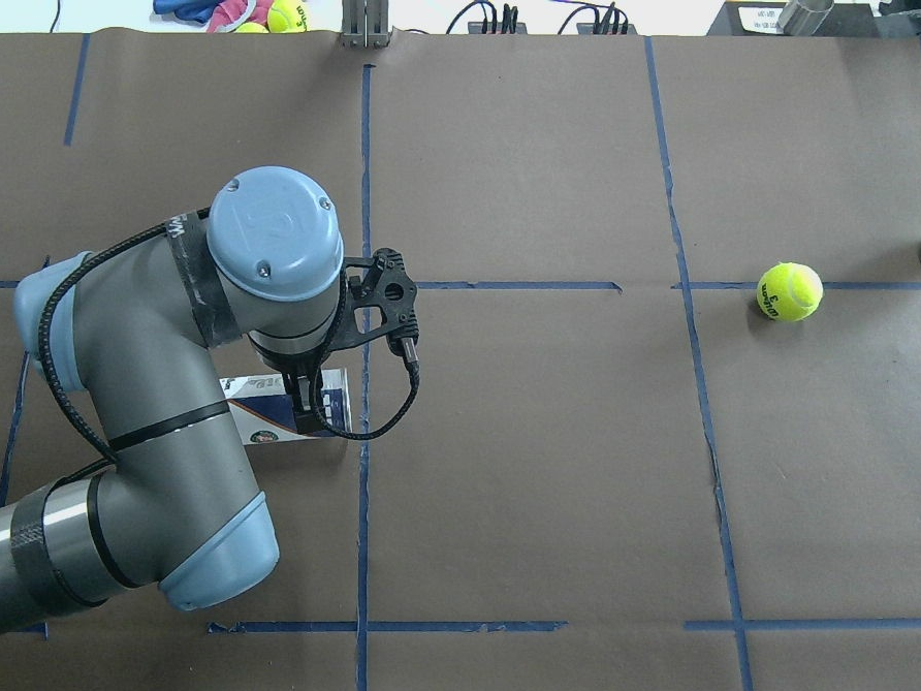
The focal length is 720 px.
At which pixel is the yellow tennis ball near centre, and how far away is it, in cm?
(786, 291), 83.3 cm
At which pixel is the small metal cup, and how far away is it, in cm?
(797, 18), 107.7 cm
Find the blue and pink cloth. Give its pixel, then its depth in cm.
(222, 17), 116.4 cm
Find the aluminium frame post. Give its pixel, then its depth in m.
(364, 23), 0.992 m
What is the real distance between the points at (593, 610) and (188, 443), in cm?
52.8
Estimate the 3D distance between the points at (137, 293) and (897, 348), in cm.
88.6
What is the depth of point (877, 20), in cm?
112.1
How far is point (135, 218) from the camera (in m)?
0.931
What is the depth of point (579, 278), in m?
0.901
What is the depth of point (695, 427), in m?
0.835
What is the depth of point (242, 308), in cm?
43.3
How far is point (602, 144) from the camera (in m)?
0.977
